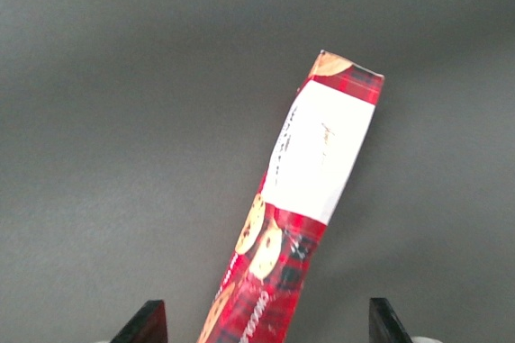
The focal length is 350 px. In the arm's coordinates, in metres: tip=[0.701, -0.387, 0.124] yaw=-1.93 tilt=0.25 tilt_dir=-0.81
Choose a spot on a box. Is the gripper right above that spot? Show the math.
Box: pixel (288, 238)
Going straight down, the gripper lands at: (262, 284)
Gap right in the picture ≈ 0.015 m
Gap up in the picture ≈ 0.025 m
Picture right, in the arm's axes = (cos(yaw), sin(yaw)) = (cos(-1.93), sin(-1.93)) = (-0.352, -0.936)
Picture up, in the arm's axes = (-sin(yaw), cos(yaw)) = (0.936, -0.352)
Move = gap right · picture right + gap up · picture up = 0.015 · (-0.352, -0.936) + 0.025 · (0.936, -0.352) = (0.018, -0.023) m
Goal = tip + move = (0.701, -0.387) + (0.018, -0.023) = (0.719, -0.410) m
Distance to move = √(0.018² + (-0.023)²) = 0.029 m
Lined up (within 0.02 m)? 0.029 ≥ 0.02, so no
